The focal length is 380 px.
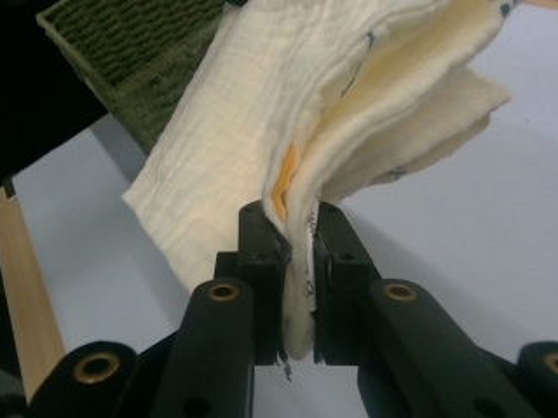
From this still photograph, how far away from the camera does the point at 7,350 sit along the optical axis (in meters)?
0.44

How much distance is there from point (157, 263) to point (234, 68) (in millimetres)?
188

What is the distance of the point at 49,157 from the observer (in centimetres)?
41.6

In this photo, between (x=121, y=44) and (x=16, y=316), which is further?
(x=121, y=44)

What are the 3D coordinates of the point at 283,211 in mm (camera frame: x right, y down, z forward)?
(1, 1, 98)

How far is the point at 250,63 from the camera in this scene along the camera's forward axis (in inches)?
6.51

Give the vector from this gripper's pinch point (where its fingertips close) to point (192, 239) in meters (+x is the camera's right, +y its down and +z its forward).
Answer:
(-0.032, 0.002, 0.022)

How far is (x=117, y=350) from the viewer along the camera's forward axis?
5.9 centimetres

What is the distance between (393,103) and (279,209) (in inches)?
1.55

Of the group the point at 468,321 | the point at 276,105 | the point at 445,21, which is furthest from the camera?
the point at 468,321

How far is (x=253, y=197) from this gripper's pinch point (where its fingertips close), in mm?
26

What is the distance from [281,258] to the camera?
87mm

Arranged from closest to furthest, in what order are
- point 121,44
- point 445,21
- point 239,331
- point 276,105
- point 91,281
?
point 239,331 < point 445,21 < point 276,105 < point 91,281 < point 121,44

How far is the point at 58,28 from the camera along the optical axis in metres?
0.39

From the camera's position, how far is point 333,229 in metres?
0.09

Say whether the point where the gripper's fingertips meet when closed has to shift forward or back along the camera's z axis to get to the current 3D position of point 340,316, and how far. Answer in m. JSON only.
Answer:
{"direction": "back", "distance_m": 0.034}

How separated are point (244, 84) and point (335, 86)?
0.231 ft

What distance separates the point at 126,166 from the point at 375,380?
1.186ft

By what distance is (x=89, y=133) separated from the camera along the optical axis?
424 millimetres

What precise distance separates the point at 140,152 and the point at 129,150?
0.047ft

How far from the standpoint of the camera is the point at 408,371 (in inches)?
2.20

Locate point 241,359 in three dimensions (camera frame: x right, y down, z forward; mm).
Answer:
(-6, 22, 55)

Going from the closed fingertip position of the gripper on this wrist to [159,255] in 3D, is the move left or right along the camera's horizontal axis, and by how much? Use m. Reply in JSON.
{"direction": "left", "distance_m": 0.100}

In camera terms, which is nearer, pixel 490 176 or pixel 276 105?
pixel 276 105

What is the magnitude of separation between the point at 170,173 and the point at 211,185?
27mm

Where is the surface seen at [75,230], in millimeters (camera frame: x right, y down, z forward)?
(-192, 21, 343)

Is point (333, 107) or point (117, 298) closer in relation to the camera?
point (333, 107)
